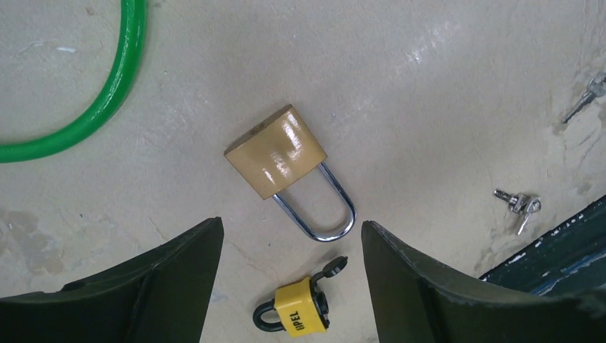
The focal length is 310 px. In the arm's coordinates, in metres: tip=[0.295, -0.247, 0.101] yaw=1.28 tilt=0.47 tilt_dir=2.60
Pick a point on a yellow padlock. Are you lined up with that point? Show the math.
Yellow padlock: pixel (276, 153)
Spot straight below the gripper: (282, 171)
Gap right in the picture ≈ -0.004 m
Gap up in the picture ≈ 0.013 m
Picture right, in the arm's axes = (cos(yaw), sin(yaw)) = (cos(1.28), sin(1.28)) = (0.287, 0.958)
Picture up, in the arm's axes = (-sin(yaw), cos(yaw)) = (-0.958, 0.287)
Move = gap right × picture right + gap up × picture up = -0.004 × (0.287, 0.958) + 0.013 × (-0.958, 0.287) = (-0.014, 0.000) m
New position = tip + move = (0.295, -0.247) + (-0.014, 0.000) = (0.281, -0.247) m
Length of the move = √((-0.014)² + 0.000²) = 0.014 m
Lined up (within 0.02 m)? 0.014 < 0.02, so yes
